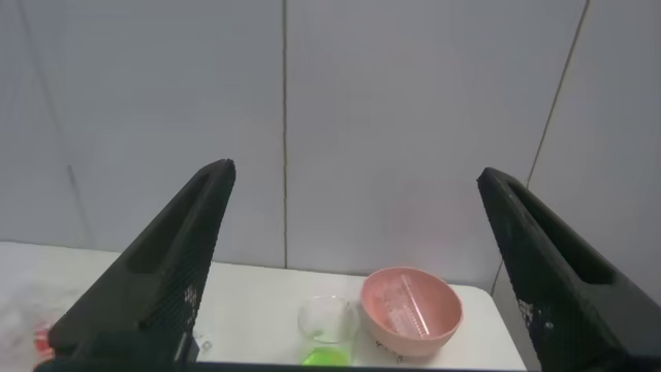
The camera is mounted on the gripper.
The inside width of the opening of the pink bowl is 141 mm.
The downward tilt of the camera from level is 25°.
